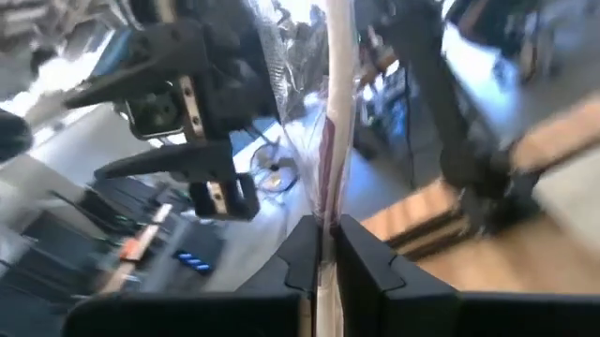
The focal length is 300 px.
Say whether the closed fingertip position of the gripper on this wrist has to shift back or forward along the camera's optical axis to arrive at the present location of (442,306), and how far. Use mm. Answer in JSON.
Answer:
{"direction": "back", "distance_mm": 71}

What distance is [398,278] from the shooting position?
2.46 inches

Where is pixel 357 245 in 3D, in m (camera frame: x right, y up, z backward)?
(0.014, -0.019, -0.079)

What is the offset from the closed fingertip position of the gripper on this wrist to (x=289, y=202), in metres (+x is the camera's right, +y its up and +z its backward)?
(-0.148, -0.318, -3.162)

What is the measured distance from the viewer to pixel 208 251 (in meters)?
3.44

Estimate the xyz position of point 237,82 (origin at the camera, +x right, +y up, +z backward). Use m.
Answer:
(-0.044, 0.061, -0.209)

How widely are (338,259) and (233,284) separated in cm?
309.8

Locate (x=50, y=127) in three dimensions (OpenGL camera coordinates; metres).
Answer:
(-3.093, 0.536, -3.684)

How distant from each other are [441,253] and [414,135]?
1885 mm

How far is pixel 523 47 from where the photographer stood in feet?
6.41

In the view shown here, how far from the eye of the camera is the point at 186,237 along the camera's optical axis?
338.8 cm

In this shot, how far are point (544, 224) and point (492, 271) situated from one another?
4.42 inches

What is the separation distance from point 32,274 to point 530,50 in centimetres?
487.9

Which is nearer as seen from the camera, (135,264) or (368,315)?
(368,315)

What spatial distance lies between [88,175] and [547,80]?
4.60 metres

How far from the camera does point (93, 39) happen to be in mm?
3666

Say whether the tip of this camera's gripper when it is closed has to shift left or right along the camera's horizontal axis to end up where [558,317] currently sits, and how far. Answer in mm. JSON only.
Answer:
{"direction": "right", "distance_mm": 20}

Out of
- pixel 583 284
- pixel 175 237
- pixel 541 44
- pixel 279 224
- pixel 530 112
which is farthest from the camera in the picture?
pixel 175 237

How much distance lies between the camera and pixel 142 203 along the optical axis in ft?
12.67

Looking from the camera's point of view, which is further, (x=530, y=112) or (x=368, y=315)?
(x=530, y=112)

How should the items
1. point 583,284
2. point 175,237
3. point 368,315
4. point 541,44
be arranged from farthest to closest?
point 175,237 → point 541,44 → point 583,284 → point 368,315

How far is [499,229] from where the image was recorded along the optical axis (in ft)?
1.76

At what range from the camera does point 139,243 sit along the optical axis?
10.765 feet

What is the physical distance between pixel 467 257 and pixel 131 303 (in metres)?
0.62

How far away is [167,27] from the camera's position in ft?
0.56

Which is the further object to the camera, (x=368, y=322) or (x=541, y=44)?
(x=541, y=44)

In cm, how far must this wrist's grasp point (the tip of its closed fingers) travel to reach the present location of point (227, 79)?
14.0
